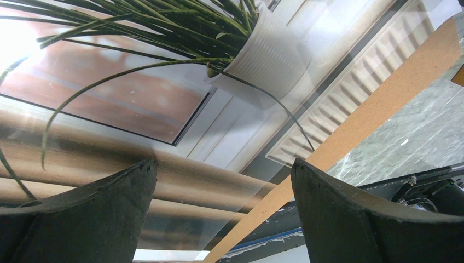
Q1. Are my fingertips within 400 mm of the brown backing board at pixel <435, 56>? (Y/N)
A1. Y

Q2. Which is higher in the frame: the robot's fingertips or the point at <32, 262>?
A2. the robot's fingertips

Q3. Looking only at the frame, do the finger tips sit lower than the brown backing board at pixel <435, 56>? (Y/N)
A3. Y

